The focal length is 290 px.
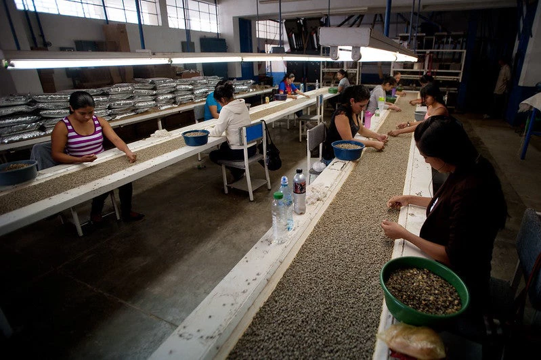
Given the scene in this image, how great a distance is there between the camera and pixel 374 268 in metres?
1.27

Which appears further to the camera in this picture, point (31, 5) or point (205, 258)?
point (31, 5)

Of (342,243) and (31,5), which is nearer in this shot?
(342,243)

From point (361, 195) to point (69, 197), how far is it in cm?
202

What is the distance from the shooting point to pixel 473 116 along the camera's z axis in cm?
910

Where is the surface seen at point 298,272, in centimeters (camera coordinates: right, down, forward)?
(12, 40, 127)

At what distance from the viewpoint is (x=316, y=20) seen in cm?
925

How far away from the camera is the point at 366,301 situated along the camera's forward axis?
1108 mm

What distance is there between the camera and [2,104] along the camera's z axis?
3684mm

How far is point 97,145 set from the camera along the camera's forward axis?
9.79ft

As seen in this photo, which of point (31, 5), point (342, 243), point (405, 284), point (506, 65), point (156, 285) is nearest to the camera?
point (405, 284)

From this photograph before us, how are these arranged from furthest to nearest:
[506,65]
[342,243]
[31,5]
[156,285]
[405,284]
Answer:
[506,65] → [31,5] → [156,285] → [342,243] → [405,284]

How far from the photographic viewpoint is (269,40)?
14953 millimetres

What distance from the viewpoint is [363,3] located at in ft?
27.7

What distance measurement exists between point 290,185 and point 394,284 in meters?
3.18

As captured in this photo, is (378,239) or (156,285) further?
(156,285)

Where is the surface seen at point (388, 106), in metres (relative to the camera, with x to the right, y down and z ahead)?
(2.08, -1.29, 5.16)

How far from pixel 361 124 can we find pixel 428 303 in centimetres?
257

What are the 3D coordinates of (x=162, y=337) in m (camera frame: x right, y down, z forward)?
(-0.72, 1.05, 1.97)

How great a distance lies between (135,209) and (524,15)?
392 inches

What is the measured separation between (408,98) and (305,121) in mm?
2371

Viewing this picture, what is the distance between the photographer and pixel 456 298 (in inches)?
39.2

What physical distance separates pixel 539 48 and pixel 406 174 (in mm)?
7473
